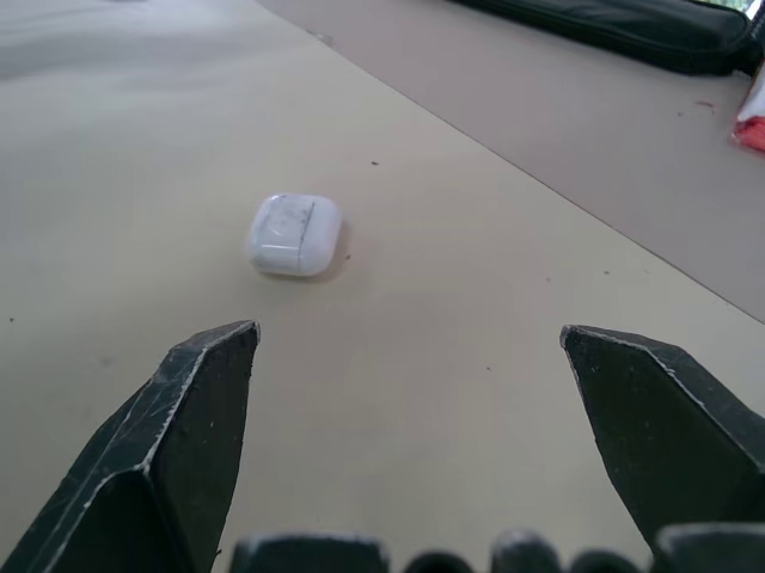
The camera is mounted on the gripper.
please estimate depth for the case seen at (294, 234)
A. 21.3 cm B. 31.6 cm
Answer:
A.
how wide would u say the case seen at (294, 234) is
A. 2.4 cm B. 4.0 cm C. 6.8 cm
Answer:
B.
